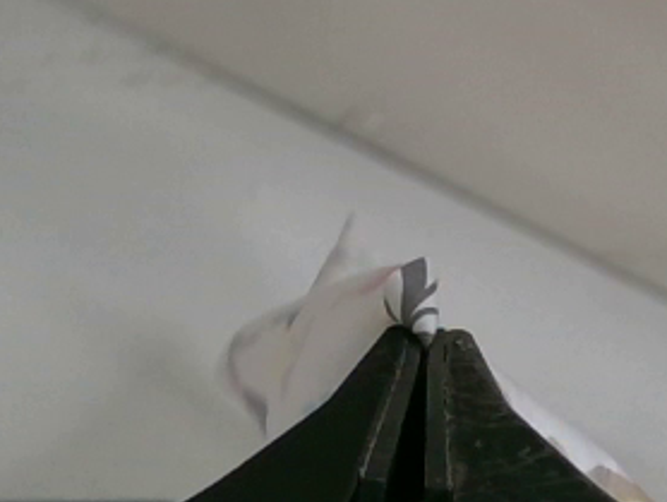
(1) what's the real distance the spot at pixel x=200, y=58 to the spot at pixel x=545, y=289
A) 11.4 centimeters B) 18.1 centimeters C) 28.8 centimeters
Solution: C) 28.8 centimeters
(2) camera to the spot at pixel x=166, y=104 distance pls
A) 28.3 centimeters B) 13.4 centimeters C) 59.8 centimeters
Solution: C) 59.8 centimeters
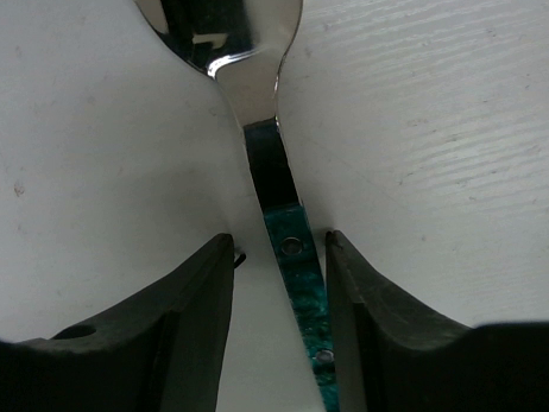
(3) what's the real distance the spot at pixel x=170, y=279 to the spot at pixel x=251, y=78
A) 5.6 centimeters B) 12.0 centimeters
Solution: A) 5.6 centimeters
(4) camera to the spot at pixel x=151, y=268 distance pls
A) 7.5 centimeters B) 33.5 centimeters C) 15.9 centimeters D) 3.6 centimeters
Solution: C) 15.9 centimeters
